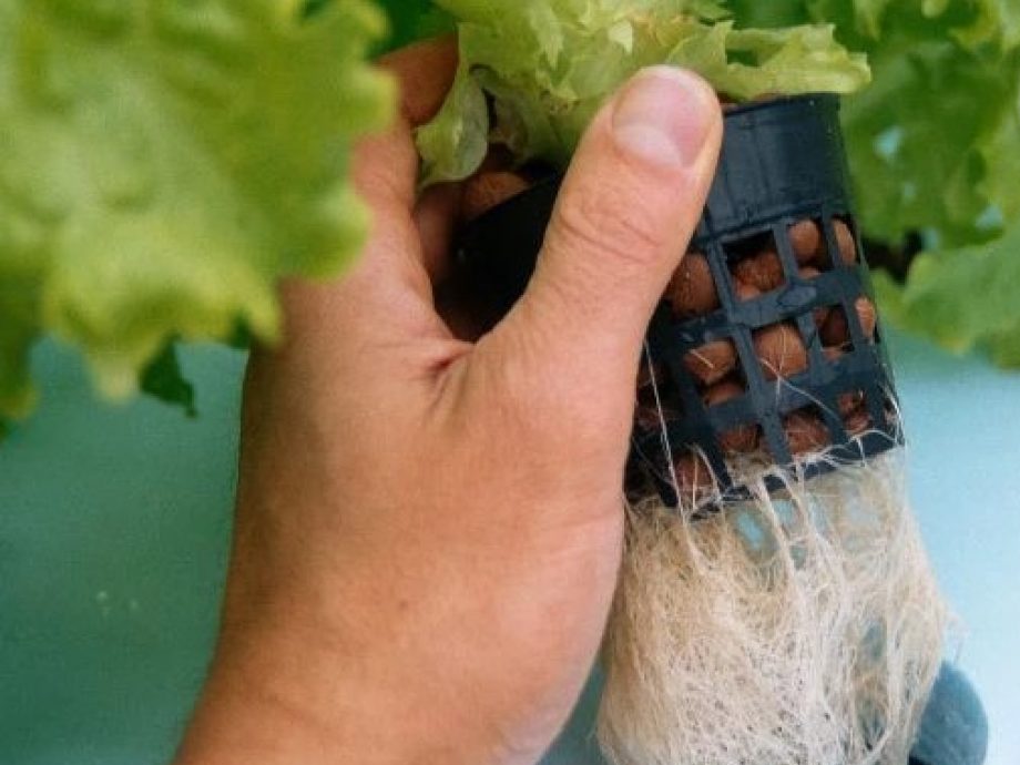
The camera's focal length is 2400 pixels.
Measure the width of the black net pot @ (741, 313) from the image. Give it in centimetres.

It's about 7.3 cm across.

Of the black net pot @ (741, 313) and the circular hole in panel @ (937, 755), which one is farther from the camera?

Looks like the circular hole in panel.

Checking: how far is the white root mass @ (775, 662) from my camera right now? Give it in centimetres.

I'd estimate 44.0 cm.

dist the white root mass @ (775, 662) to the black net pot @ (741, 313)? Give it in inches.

The distance is about 2.7 in.

